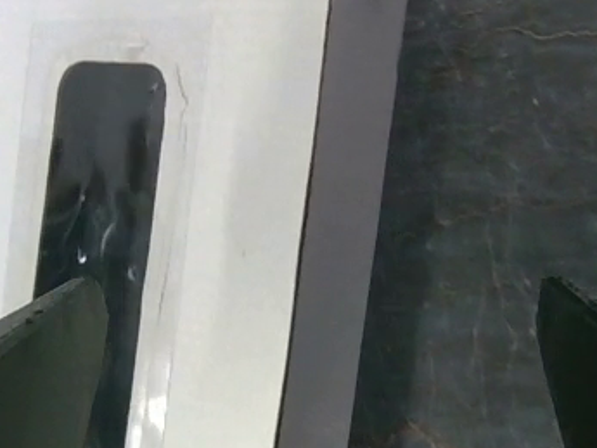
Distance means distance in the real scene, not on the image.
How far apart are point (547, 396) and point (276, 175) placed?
4.11 inches

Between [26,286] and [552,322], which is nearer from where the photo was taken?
[552,322]

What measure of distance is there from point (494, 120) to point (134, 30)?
4.44 inches

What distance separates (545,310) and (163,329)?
0.115 m

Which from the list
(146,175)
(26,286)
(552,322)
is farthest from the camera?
(26,286)

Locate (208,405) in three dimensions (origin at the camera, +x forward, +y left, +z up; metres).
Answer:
(0.209, 0.025, -0.050)

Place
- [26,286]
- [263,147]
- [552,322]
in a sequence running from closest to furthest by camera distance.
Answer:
[552,322] → [263,147] → [26,286]

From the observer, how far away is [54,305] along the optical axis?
0.413 feet

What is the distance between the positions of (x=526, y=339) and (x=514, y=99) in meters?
0.073

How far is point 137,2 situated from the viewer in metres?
0.226

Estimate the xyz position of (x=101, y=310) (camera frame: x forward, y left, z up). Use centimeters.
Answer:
(14.8, 3.8, -1.7)

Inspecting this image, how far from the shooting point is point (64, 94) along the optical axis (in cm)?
23.9

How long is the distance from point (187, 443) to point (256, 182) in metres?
0.076

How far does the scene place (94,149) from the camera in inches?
9.14

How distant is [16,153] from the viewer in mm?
248

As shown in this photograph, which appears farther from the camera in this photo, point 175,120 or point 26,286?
point 26,286

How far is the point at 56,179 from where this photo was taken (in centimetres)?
24.0

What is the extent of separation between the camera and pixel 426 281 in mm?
238

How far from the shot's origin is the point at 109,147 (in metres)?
0.229

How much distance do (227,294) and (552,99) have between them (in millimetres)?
111

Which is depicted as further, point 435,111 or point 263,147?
point 435,111

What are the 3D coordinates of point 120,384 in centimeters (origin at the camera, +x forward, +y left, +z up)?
(22.6, 5.3, -4.8)

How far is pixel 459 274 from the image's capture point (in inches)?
9.18
